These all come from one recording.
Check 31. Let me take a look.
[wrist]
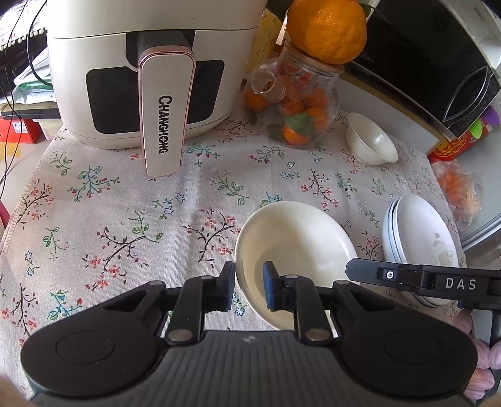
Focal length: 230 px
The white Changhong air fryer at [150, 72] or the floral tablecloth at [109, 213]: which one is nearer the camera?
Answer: The white Changhong air fryer
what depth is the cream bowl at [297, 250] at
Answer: 20.4 cm
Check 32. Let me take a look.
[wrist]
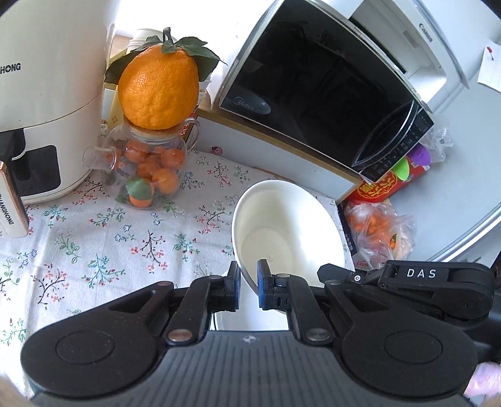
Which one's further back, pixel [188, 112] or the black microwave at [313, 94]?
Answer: The black microwave at [313, 94]
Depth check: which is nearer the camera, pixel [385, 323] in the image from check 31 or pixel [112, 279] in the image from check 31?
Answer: Pixel [385, 323] in the image from check 31
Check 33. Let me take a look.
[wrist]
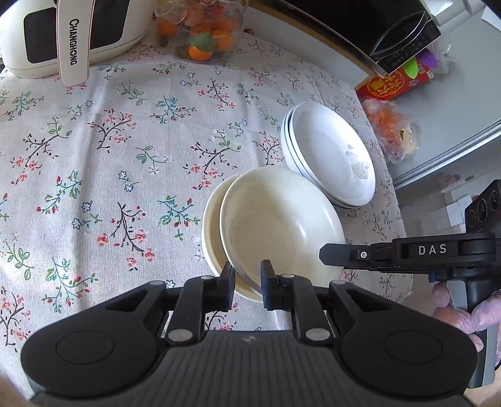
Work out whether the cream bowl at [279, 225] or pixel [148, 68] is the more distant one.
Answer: Pixel [148, 68]
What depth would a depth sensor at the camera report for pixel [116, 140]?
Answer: 20.7 cm
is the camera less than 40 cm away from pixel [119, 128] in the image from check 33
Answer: Yes
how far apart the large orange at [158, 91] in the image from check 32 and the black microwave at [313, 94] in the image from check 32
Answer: 28.8 cm
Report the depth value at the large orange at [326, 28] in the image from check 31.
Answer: 17.0 cm
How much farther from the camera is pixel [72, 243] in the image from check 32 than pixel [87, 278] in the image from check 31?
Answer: 8.2 cm
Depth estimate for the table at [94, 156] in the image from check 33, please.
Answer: 19.0 cm
